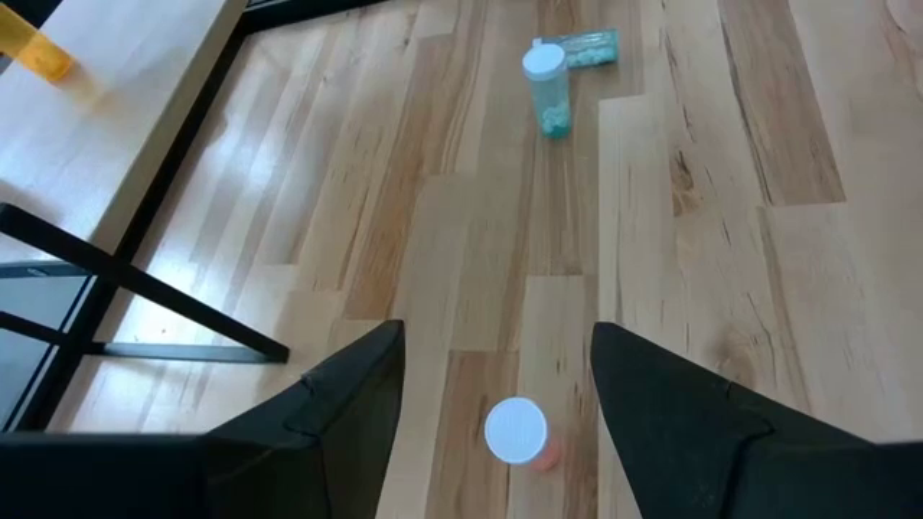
the white cap at (515, 431) width estimate: 2.7 cm
